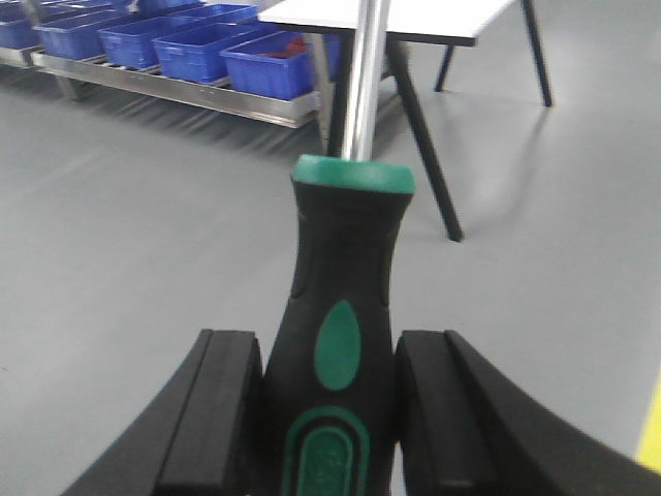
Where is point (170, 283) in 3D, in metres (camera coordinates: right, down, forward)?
(-0.542, 0.184, 1.755)

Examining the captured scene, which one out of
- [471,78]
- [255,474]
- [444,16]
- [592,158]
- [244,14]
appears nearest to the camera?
[255,474]

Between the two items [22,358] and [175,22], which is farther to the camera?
[175,22]

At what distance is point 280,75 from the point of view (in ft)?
6.112

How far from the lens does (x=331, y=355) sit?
103 millimetres

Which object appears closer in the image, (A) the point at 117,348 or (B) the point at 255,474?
(B) the point at 255,474

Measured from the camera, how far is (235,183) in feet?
7.166

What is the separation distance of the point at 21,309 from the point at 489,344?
1.533 m

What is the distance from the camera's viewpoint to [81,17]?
9.030 feet

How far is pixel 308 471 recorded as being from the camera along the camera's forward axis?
4.01 inches

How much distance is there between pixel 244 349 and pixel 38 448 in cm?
153.7

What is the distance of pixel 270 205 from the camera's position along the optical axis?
202.8 cm

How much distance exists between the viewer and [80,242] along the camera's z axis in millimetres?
2018

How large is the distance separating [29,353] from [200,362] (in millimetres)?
1786

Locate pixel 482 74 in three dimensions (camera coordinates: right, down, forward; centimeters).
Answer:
(78.7, -79.7, 263.7)

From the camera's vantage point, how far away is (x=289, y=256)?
5.806ft

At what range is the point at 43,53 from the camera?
2.777 m

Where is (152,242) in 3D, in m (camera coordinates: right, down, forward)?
(-0.673, 0.047, 1.950)

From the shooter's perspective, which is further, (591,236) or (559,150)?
(559,150)

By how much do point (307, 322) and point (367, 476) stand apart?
33 mm

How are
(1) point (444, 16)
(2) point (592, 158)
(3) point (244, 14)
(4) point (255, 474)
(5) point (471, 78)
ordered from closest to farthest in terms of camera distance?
(4) point (255, 474) < (1) point (444, 16) < (2) point (592, 158) < (5) point (471, 78) < (3) point (244, 14)

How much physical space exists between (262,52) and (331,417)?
2.230 m

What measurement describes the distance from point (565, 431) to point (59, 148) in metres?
3.026
